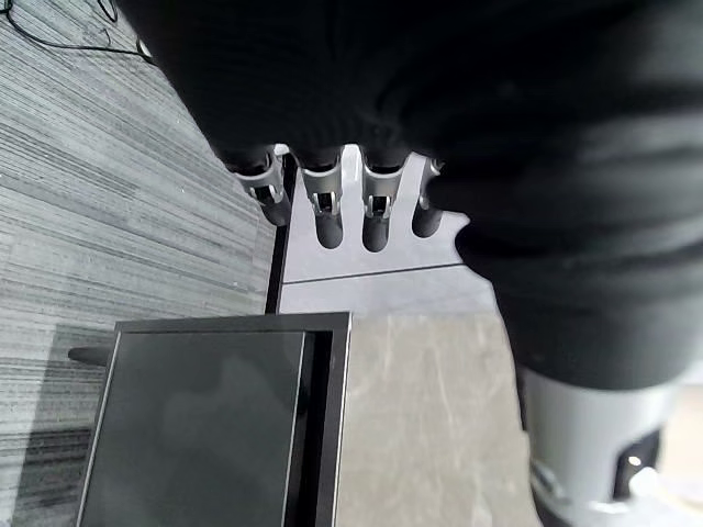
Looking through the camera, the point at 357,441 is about 28 cm away.
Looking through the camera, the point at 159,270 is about 75 cm away.
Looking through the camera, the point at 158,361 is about 44 cm away.
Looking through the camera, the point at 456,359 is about 26 cm away.
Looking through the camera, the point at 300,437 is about 31 cm away.
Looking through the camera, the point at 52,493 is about 59 cm away.
